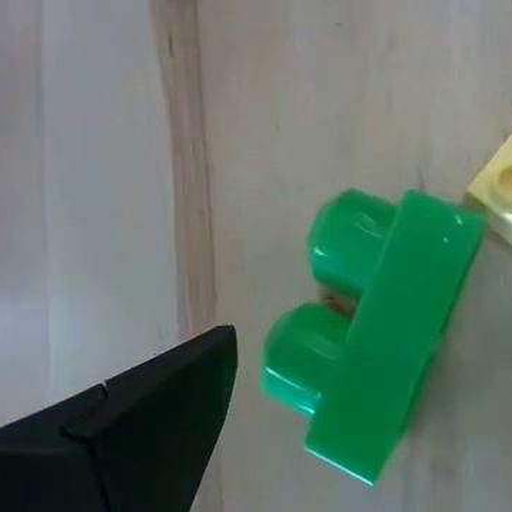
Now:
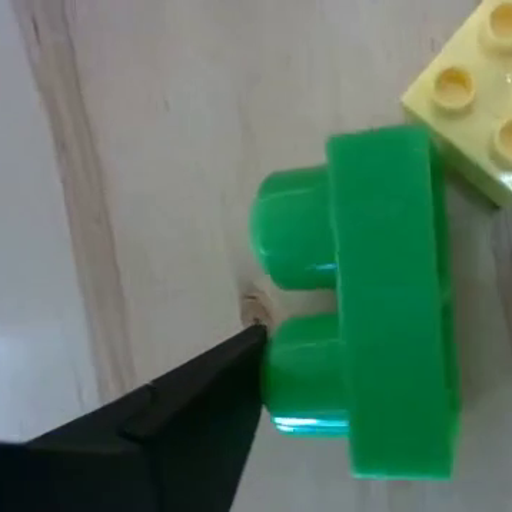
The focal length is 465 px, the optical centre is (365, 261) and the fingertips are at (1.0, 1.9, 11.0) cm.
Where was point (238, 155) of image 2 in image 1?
[331, 174]
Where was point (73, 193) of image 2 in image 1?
[183, 187]
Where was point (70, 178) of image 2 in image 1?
[182, 175]
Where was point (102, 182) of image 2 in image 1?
[209, 181]
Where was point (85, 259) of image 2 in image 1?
[184, 244]
